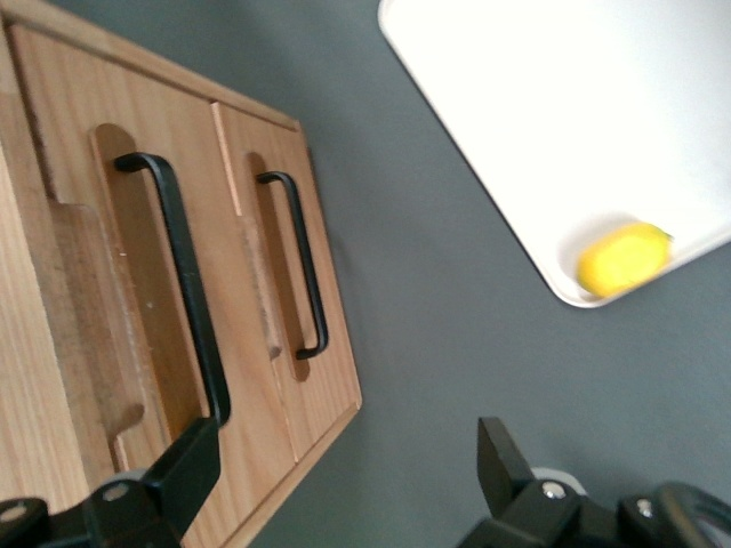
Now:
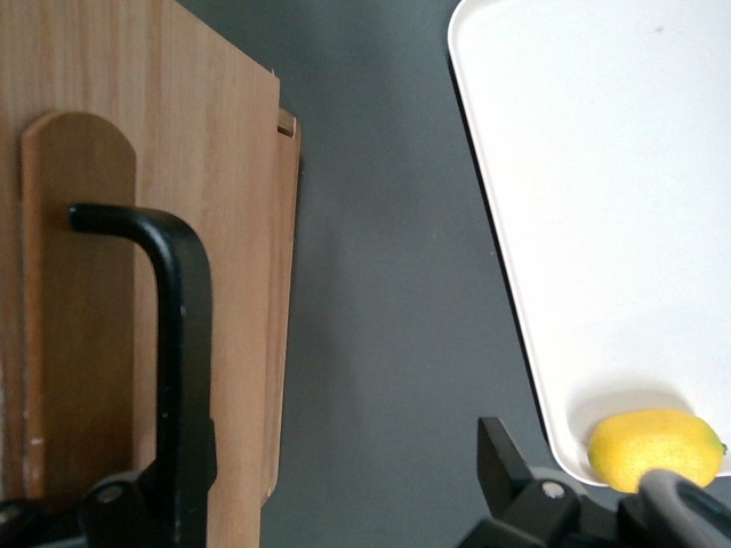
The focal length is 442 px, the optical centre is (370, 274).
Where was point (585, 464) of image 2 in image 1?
[584, 294]
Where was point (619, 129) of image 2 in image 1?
[519, 42]
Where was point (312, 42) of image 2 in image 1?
[289, 64]
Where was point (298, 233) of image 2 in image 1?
[320, 202]
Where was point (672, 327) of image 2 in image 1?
[608, 167]
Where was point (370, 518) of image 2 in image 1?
[441, 403]
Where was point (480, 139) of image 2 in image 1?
[425, 86]
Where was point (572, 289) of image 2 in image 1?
[527, 167]
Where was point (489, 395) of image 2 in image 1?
[496, 270]
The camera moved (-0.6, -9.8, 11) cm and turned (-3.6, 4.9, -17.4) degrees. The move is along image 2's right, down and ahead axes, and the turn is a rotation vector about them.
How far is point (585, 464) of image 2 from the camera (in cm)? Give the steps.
Same point in image 1: (584, 294)
Lens distortion: small
Corrected for the turn = (584, 294) rotated by (3.6, -4.9, 17.4) degrees = (528, 321)
Shift in y = 321 - 464 = -143 px
Pixels from centre = 321 - 274 = 47 px
Depth = (focal length * move down - pixels from centre * move ahead) / shift = (442 * (-9.8) - 47 * 11) / (-143) = (-4331.6 - 517) / (-143) = -4848.6 / (-143) = 33.9 cm
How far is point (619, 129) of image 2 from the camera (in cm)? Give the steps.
Same point in image 1: (519, 42)
Lens distortion: small
Corrected for the turn = (519, 42) rotated by (3.6, -4.9, 17.4) degrees = (548, 64)
Shift in x = 548 - 619 = -71 px
Pixels from centre = 548 - 370 = 178 px
Depth = (focal length * move right - pixels from centre * move ahead) / shift = (442 * (-0.6) - 178 * 11) / (-71) = (-265.2 - 1958) / (-71) = -2223.2 / (-71) = 31.3 cm
